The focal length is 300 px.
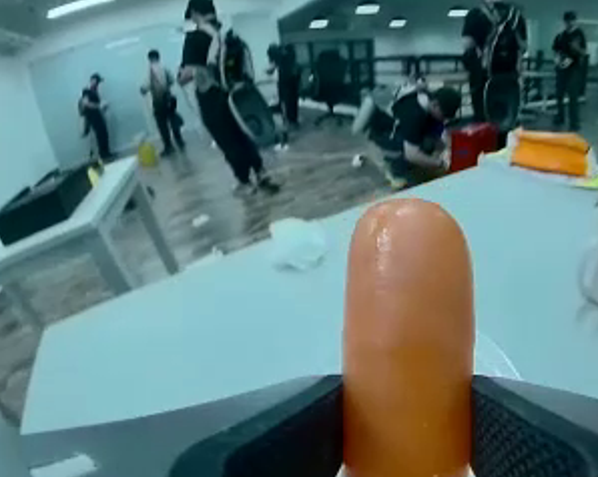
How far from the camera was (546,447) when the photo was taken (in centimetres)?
4.8

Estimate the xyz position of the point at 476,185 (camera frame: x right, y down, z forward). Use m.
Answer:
(0.298, -0.092, 0.449)

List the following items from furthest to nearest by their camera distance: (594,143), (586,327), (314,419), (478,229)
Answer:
(594,143)
(478,229)
(586,327)
(314,419)

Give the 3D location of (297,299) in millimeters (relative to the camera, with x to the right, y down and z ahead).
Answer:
(-2, 62, 313)

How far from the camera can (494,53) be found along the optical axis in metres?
1.617

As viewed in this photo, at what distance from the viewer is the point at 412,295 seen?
86 millimetres

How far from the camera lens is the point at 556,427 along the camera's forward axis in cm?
4.8

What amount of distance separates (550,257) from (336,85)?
451.4cm

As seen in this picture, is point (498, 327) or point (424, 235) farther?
point (498, 327)

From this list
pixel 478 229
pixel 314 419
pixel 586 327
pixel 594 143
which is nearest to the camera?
pixel 314 419

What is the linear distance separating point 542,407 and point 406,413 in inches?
1.55

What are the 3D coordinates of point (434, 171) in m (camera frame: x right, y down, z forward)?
(0.962, -0.496, 2.010)

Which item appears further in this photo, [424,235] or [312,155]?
[312,155]

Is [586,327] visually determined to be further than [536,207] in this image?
No

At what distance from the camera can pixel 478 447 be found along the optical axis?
7.4 cm

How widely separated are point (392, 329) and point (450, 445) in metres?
0.043

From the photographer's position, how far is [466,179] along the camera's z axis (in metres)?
0.478

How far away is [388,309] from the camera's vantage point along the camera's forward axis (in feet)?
0.291

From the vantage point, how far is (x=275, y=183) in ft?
9.137

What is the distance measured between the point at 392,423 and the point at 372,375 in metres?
0.016

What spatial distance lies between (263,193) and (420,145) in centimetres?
136.2

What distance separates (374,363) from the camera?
8.8cm

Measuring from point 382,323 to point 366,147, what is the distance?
3265mm
